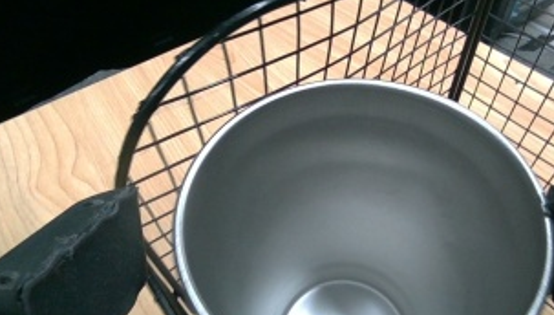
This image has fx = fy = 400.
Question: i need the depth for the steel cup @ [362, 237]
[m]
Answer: 0.131

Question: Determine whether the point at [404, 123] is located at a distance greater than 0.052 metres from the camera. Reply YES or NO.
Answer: YES.

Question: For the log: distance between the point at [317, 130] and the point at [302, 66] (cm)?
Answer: 25.2

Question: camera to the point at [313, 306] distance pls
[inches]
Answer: 5.3

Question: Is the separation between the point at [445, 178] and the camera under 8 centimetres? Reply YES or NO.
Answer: NO.

